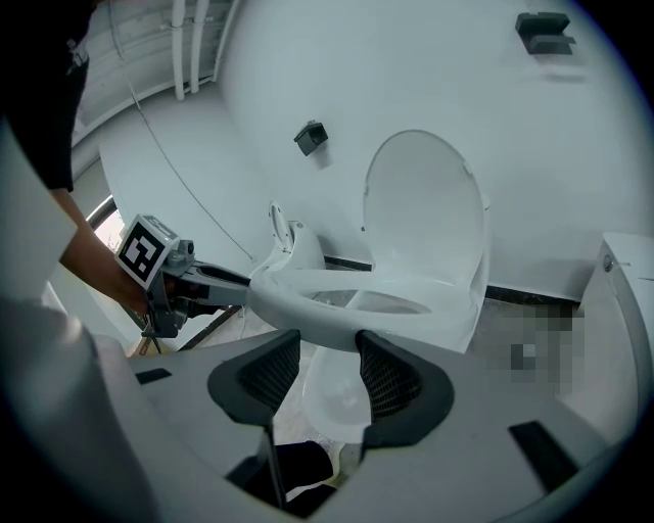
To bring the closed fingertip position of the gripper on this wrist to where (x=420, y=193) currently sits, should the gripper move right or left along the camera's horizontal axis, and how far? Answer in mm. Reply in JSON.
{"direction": "right", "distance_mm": 243}

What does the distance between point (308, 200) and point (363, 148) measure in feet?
2.260

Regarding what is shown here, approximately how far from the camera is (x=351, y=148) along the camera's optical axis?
28.20 inches

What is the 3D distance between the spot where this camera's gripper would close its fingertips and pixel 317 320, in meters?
0.008

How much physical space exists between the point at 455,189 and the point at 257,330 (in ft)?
5.075

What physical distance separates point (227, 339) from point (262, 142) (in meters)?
1.919

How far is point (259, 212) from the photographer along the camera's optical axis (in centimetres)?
163.7

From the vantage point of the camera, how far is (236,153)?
4.521 ft

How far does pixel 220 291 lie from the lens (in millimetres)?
175

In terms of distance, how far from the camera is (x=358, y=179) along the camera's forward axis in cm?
81.3

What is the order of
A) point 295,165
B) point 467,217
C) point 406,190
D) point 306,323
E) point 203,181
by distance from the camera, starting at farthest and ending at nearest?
point 203,181 > point 295,165 > point 406,190 > point 467,217 > point 306,323

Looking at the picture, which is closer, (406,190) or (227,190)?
(406,190)

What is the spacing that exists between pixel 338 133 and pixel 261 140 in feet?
3.061

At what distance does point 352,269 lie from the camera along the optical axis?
4.548ft

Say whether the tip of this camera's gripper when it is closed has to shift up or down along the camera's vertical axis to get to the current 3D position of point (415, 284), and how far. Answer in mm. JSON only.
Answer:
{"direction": "down", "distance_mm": 31}

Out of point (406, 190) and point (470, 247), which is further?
point (406, 190)

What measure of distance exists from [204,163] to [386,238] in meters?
1.898

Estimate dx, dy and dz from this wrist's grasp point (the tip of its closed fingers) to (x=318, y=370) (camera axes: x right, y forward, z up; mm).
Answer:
(-21, 249, -248)

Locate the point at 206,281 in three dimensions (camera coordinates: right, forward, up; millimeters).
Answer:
(-158, 169, -32)

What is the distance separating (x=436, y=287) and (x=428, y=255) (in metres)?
0.093

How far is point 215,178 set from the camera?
1317 mm

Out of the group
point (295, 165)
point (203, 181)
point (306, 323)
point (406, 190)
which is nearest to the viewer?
point (306, 323)

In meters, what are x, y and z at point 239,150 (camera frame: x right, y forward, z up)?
(-0.992, 1.386, 1.182)

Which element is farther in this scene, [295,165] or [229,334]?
[229,334]

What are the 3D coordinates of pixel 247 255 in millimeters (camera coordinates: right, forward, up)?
(-923, 1650, 10)

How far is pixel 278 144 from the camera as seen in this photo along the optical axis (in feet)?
3.495

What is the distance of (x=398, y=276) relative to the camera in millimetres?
479
